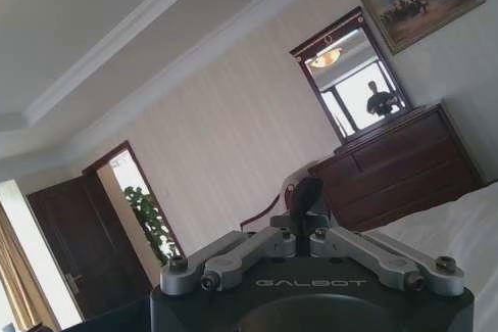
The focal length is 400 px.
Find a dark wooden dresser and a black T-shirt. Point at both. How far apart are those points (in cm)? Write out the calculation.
Dark wooden dresser: pixel (406, 168), depth ≈ 302.6 cm
Black T-shirt: pixel (381, 102), depth ≈ 348.1 cm
Gap across the image ≈ 53.4 cm
Depth gap = 348.1 − 302.6 = 45.5 cm
Total distance = √(gap across the image² + depth gap²) = √(53.4² + 45.5²) = 70.2 cm
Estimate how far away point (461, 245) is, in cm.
108.4
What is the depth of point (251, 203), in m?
4.216
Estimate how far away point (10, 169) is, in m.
4.426
